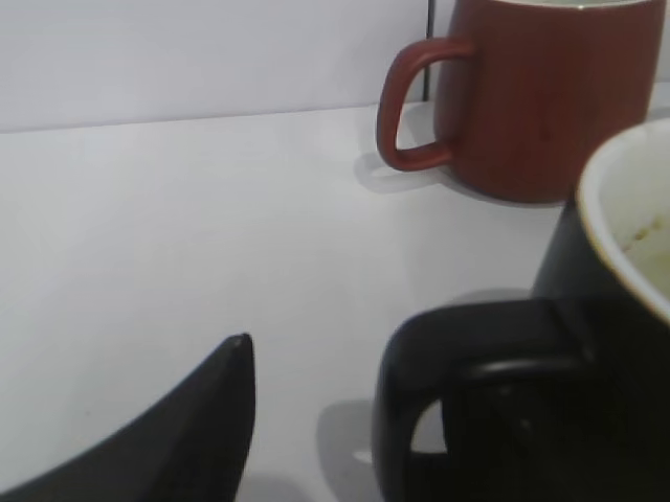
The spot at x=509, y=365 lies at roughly 8.8 cm from the camera.
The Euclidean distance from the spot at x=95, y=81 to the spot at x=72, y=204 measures 9.2 cm.
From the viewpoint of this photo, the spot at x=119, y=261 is 21.2 cm away.
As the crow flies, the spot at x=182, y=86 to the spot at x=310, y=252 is 15.7 cm.
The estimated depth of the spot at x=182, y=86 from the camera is 30.6 cm.
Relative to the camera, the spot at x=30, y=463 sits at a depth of 14.5 cm.
